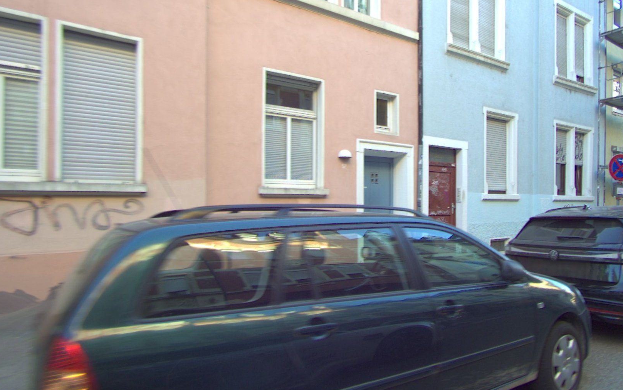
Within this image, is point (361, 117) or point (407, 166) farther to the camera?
point (407, 166)

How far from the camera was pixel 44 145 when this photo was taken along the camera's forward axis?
482 centimetres

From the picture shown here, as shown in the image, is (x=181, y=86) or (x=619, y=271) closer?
(x=619, y=271)

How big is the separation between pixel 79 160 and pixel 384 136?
5257mm

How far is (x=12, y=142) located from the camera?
16.1 ft

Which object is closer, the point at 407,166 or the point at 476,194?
the point at 407,166

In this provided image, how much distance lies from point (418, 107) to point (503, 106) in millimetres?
3264

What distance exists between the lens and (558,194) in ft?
35.5

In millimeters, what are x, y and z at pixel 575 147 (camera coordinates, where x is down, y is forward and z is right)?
(-1480, 11775, 8512)

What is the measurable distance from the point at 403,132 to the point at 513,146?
4051 millimetres

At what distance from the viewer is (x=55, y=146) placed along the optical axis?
16.1 feet

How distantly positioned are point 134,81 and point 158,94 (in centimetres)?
32

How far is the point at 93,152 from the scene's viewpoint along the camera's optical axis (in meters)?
5.20

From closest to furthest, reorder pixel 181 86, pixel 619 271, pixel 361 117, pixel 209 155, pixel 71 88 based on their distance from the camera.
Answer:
pixel 619 271, pixel 71 88, pixel 181 86, pixel 209 155, pixel 361 117

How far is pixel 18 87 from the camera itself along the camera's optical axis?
4901mm

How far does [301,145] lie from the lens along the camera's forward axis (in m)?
7.15

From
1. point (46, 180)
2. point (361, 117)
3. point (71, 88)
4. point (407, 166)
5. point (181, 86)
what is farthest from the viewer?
point (407, 166)

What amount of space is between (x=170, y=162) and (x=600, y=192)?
13867mm

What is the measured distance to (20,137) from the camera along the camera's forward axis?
195 inches

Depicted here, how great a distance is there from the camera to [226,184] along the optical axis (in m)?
6.11

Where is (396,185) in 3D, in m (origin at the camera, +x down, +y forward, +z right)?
(-0.20, 8.22, 1.87)

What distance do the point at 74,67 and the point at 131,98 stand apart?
0.71 metres

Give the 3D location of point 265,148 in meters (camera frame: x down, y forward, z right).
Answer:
(-0.78, 6.76, -0.81)
